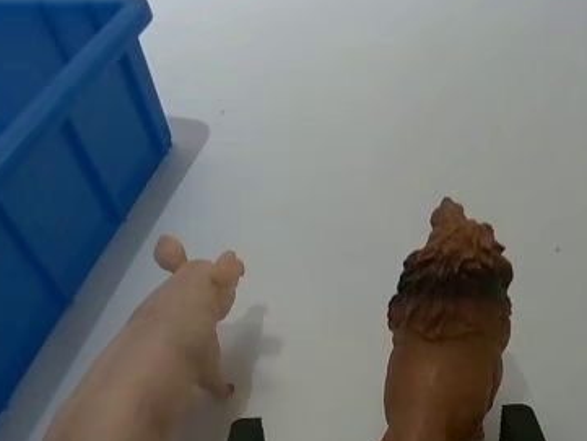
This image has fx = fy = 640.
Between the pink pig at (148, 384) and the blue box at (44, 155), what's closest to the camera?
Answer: pink pig
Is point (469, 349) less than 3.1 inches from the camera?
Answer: nope
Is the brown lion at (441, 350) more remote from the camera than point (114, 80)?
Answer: nope
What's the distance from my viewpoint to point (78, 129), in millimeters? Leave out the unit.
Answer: 255
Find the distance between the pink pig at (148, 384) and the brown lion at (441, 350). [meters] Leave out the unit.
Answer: 0.078
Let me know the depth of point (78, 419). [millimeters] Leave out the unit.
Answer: 160
